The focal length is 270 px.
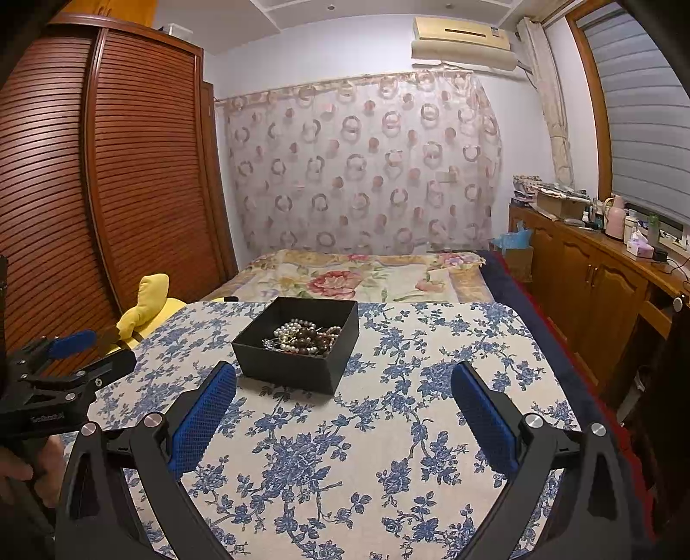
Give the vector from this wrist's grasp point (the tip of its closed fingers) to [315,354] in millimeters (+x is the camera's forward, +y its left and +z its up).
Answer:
(212, 38, -48)

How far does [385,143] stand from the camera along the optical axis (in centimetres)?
184.4

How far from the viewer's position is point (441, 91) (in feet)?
5.111

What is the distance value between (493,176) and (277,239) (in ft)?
6.396

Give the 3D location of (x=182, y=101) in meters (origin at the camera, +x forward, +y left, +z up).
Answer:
(0.890, 0.810, 0.950)

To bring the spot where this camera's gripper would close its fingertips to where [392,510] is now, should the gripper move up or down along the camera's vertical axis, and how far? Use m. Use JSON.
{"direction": "down", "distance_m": 0.141}

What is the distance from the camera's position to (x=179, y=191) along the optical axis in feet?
3.361

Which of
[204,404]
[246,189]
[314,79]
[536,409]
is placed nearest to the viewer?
[204,404]

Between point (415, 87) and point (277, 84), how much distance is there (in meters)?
1.150

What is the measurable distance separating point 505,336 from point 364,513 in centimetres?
30.8

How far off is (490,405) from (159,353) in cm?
48.4

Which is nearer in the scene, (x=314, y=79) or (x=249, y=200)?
(x=314, y=79)

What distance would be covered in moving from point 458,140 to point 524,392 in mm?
2082

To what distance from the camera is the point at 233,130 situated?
1910 millimetres

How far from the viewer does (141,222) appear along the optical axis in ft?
2.666

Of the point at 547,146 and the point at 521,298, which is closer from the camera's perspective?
the point at 521,298

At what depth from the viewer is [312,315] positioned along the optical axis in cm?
39.7

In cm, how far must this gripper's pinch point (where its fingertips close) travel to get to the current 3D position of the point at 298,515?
15.7

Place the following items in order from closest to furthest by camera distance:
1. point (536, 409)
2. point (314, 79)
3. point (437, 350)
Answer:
1. point (536, 409)
2. point (437, 350)
3. point (314, 79)

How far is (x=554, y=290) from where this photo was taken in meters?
1.280

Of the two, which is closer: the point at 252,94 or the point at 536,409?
the point at 536,409

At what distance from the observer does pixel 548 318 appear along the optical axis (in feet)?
4.440

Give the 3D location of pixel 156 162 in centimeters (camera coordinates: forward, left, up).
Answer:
(84.1, 81.1, 55.6)

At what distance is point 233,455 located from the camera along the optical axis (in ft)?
0.701

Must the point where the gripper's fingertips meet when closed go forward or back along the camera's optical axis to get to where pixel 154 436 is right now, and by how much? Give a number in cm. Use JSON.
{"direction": "back", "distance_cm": 7.4}

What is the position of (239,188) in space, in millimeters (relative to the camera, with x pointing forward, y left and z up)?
(2144, 935, 926)

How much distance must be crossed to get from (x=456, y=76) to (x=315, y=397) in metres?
2.378
